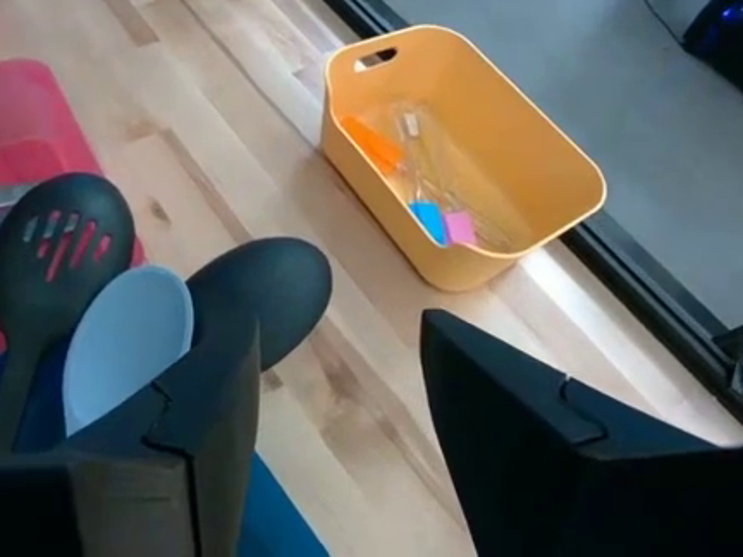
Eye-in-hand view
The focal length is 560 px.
Relative to the jaws, the side-to-side position of the black spoon at [276, 289] is 0.024 m left.
From the viewpoint of this photo, the black spoon at [276, 289] is 0.303 m away.
